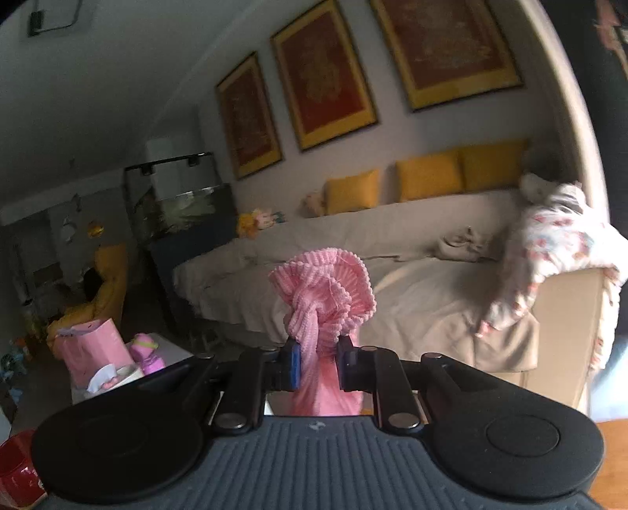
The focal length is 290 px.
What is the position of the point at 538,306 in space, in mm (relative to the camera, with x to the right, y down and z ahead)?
(594, 108, 620)

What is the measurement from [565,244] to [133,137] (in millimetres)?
4472

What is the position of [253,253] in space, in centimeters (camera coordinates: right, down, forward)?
(-54.7, -10.7, 243.7)

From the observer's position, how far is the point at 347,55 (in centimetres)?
155.4

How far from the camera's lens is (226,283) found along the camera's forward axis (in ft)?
6.499

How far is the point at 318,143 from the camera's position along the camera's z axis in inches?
77.60

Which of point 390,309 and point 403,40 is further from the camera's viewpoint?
point 403,40

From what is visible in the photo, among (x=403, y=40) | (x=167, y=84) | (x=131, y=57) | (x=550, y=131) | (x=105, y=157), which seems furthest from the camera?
(x=105, y=157)

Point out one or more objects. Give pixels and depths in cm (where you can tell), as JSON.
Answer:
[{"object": "pink ribbed sweater", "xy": [324, 290]}, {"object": "sofa", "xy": [411, 274], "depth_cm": 117.2}]

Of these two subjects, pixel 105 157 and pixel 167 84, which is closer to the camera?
pixel 167 84

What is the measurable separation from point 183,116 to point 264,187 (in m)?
1.763

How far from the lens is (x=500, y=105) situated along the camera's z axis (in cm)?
112.6

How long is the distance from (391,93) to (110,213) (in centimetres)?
496.6

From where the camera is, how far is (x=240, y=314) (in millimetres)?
1689

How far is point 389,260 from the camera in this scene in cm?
145.1

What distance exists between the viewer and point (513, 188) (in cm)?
112.8

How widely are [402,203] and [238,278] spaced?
120.9cm

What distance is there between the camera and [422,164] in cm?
148.3
